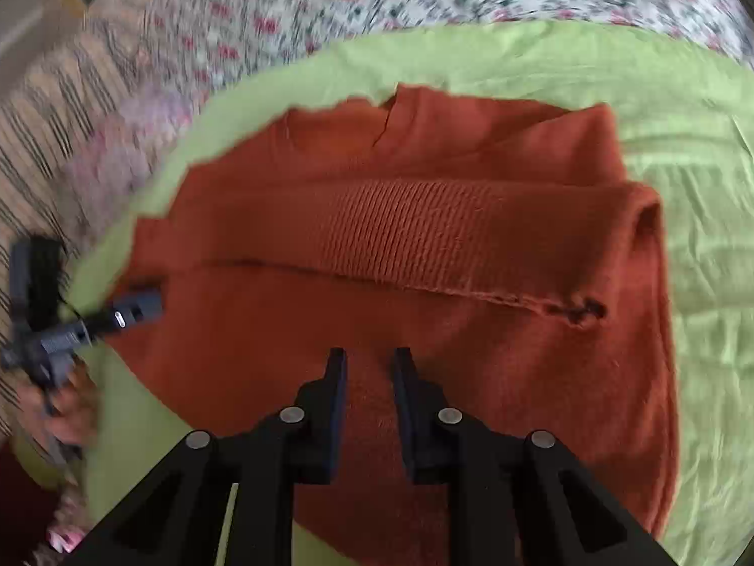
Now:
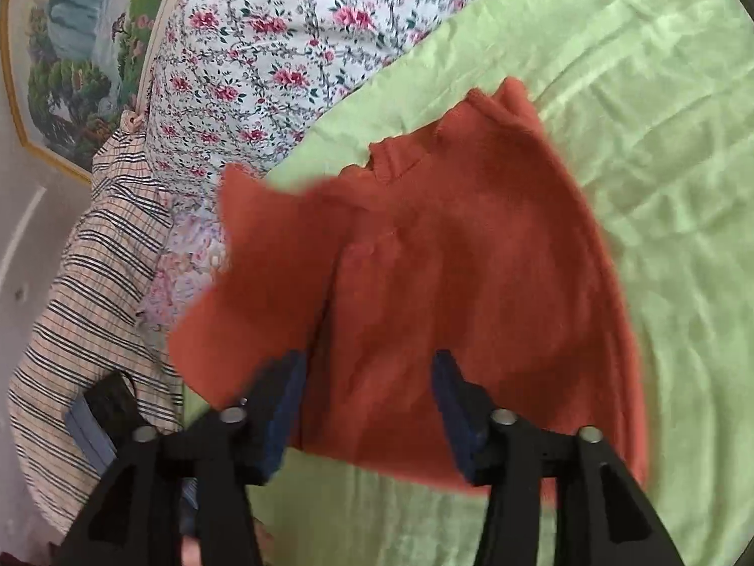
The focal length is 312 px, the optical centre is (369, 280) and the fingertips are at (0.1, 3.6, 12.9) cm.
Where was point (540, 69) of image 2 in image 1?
[634, 118]
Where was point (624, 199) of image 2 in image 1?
[684, 299]
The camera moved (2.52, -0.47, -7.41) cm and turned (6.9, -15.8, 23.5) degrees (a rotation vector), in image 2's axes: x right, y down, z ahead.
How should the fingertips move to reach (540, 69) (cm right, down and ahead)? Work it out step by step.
Same point in image 1: (634, 118)
Lens distortion: too large to triangulate
Depth by eye: about 18.0 cm
Right of the camera: about 13.9 cm
Down from the camera: about -17.1 cm
From the fingertips = (right, down, depth) - fingertips = (13.9, -17.1, 18.0) - (0.1, 3.6, 12.9) = (13.8, -20.7, 5.1) cm
Is that point where the fingertips would close? no
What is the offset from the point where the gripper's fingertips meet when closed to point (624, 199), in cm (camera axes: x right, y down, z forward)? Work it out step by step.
Same point in image 1: (684, 299)
Lens distortion: too large to triangulate
Depth by eye: about 12.1 cm
Right of the camera: about 13.7 cm
Down from the camera: about -4.4 cm
From the fingertips = (right, down, depth) - fingertips = (13.7, -4.4, 12.1) - (0.1, 3.6, 12.9) = (13.6, -8.0, -0.8) cm
Is that point where the fingertips would close? no
